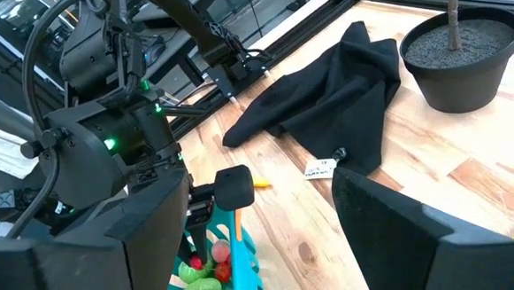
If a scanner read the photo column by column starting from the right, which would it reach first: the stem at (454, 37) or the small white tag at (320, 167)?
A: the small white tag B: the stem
B
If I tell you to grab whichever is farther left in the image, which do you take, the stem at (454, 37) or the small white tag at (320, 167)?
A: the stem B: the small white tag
B
